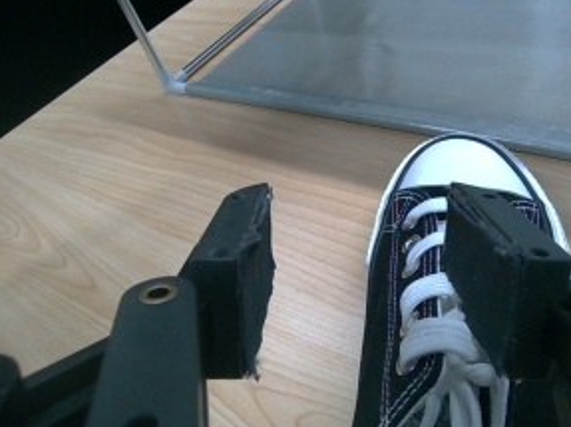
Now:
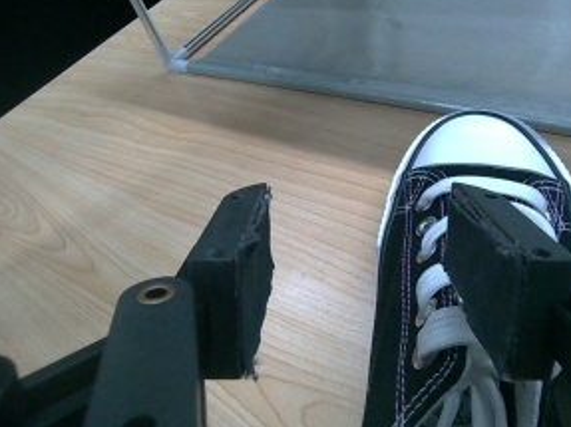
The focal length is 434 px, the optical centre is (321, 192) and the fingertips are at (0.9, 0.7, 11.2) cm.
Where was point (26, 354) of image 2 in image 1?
[27, 366]
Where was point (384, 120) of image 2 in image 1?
[375, 142]
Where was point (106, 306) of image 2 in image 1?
[106, 322]
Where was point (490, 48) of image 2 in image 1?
[475, 73]
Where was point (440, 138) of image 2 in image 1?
[425, 160]
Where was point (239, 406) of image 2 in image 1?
[236, 417]
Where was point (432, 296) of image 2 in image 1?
[414, 309]
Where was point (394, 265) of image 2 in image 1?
[383, 279]
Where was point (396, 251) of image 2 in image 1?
[385, 266]
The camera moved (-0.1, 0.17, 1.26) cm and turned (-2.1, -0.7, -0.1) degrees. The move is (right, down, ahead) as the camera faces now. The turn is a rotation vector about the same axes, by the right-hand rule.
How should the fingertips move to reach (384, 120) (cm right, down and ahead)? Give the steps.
Same point in image 1: (375, 142)
Lens distortion: small
Corrected for the turn = (375, 142) rotated by (2.1, 0.7, 0.1) degrees = (381, 126)
Shift in y = 126 - 120 = 6 px, too small to triangulate
Depth ~ 30.0 cm
Right of the camera = (x - centre x) * depth / focal length = (384 - 321) * 30.0 / 434 = 4.4 cm
Down from the camera = (y - centre y) * depth / focal length = (120 - 192) * 30.0 / 434 = -5.0 cm
Offset = (right, down, depth) - fingertips = (4.4, -5.0, 30.0) - (0.9, 0.7, 11.2) = (3.5, -5.7, 18.8) cm
Between the fingers? no
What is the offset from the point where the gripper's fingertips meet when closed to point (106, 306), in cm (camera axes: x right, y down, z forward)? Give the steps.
Same point in image 1: (106, 322)
Lens distortion: small
Corrected for the turn = (106, 322) rotated by (2.1, 0.7, 0.1) degrees = (114, 304)
Shift in x = 114 - 106 = 8 px, too small to triangulate
Depth ~ 25.5 cm
Right of the camera = (x - centre x) * depth / focal length = (106 - 321) * 25.5 / 434 = -12.6 cm
Down from the camera = (y - centre y) * depth / focal length = (306 - 192) * 25.5 / 434 = 6.7 cm
Offset = (right, down, depth) - fingertips = (-12.6, 6.7, 25.5) - (0.9, 0.7, 11.2) = (-13.5, 6.0, 14.3) cm
Between the fingers? no
